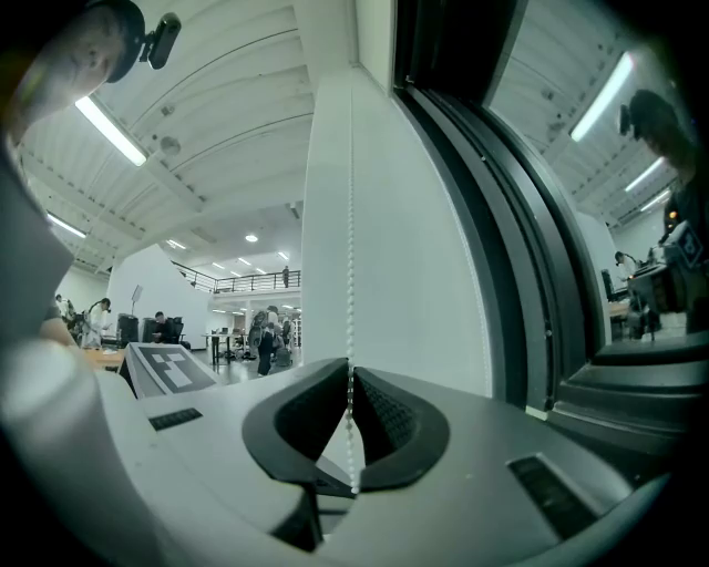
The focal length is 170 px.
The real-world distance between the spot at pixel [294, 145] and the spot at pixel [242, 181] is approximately 722 millimeters.
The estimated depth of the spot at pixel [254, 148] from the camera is 1124 millimeters.
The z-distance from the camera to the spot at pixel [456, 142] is 216 millimeters.
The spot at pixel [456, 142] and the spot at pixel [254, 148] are 1676 millimeters apart.
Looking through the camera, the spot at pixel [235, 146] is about 1049 millimeters away.
